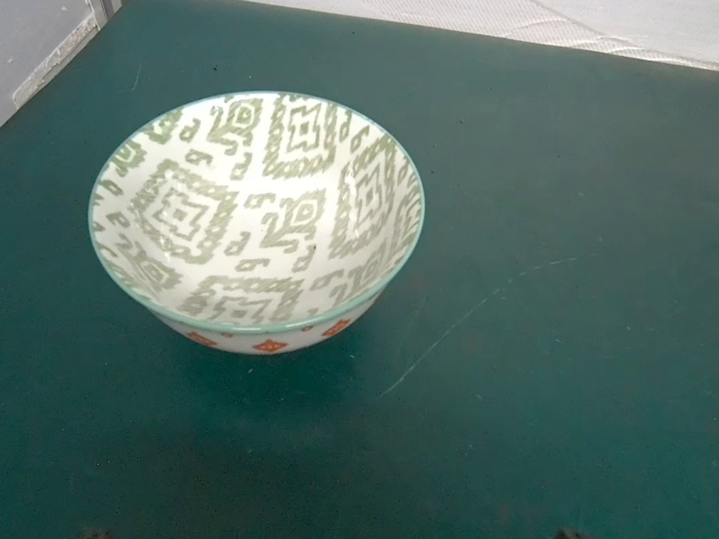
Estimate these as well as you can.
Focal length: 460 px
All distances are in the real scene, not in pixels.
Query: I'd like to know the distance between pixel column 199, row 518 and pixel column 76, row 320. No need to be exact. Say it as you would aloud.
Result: ninety-seven millimetres
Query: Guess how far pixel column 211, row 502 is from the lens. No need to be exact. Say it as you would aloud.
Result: one hundred forty-five millimetres
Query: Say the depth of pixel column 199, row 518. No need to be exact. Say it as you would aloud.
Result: one hundred forty-one millimetres
